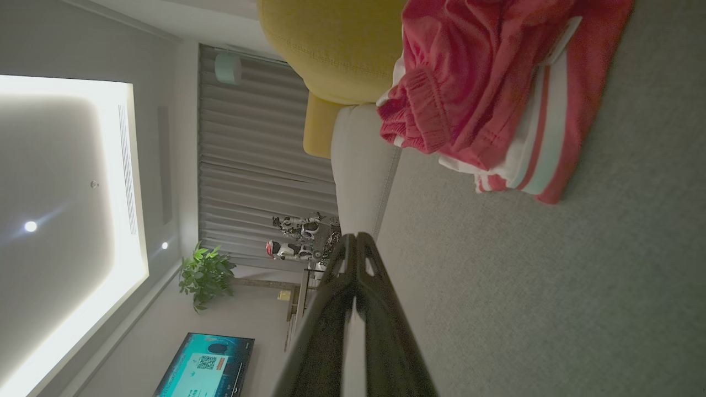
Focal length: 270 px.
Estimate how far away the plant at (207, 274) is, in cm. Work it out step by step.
Real span ≈ 70.8 cm
Edge pixels: (184, 293), (229, 258)
Apparent span = √((229 − 184)² + (293 − 258)²) = 57 px
Depth = focal length × real span ÷ apparent span = 270 × 70.8 ÷ 57 = 335.4 cm
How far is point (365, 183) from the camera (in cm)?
75.1
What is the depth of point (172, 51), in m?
3.263
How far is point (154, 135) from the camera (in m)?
3.171
